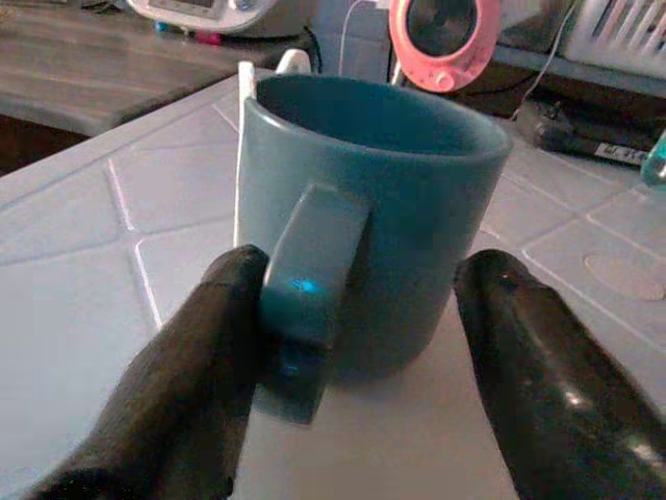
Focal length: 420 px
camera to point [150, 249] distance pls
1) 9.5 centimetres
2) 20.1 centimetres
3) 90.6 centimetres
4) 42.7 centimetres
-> 2
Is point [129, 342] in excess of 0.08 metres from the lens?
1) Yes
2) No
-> 1
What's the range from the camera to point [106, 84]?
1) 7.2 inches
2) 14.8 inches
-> 2
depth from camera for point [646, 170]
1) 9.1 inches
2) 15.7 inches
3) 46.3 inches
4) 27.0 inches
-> 2
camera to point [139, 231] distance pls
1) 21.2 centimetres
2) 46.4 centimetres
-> 1
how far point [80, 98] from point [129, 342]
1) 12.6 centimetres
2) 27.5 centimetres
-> 2
